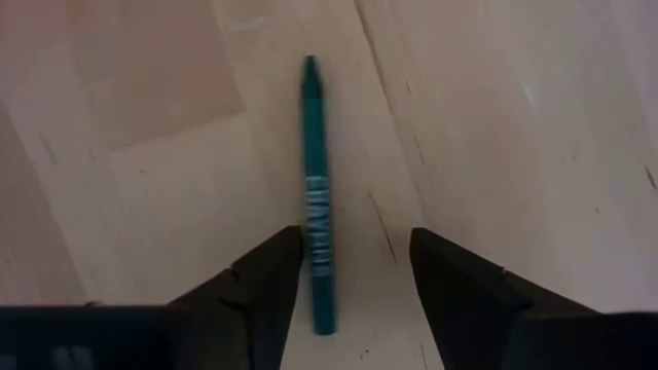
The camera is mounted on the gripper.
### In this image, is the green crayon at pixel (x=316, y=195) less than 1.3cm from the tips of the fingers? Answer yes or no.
No.

